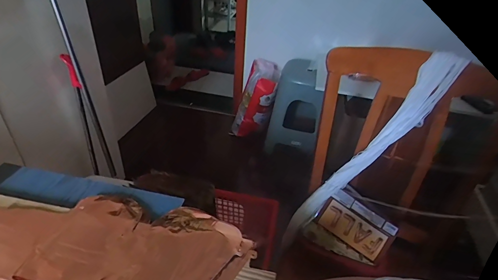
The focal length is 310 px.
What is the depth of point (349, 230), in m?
0.832
